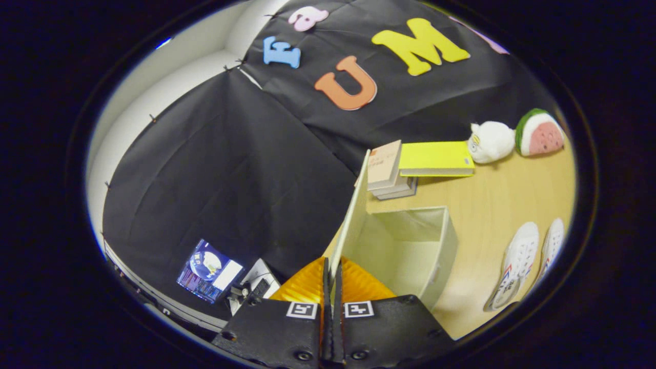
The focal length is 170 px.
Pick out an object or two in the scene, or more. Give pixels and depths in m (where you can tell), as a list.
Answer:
- white plush toy (492,141)
- yellow book (435,159): 0.486 m
- lit screen (209,270): 0.626 m
- watermelon plush (540,133)
- cream fabric storage box (441,241)

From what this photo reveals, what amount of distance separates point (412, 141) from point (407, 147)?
23.7cm

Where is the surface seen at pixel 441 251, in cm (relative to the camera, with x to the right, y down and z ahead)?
(18.2, 12.1, 21.2)

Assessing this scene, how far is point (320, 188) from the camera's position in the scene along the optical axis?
110.0 centimetres

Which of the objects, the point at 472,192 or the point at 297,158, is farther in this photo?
the point at 297,158

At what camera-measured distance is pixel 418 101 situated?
570 mm

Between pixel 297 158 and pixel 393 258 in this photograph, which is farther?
pixel 297 158

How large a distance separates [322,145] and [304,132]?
0.544 ft

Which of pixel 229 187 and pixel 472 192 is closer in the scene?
pixel 472 192

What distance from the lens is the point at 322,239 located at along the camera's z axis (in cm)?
108.1

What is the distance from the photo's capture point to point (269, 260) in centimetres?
92.2

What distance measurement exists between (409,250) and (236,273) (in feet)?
3.001

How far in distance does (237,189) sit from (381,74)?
1.046m

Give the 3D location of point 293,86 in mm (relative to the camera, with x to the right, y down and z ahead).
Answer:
(-255, -758, 851)

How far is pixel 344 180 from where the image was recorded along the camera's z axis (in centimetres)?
117.9

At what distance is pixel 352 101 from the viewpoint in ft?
2.511

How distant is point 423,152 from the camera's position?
53.5cm

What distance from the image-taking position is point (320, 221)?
108.6cm
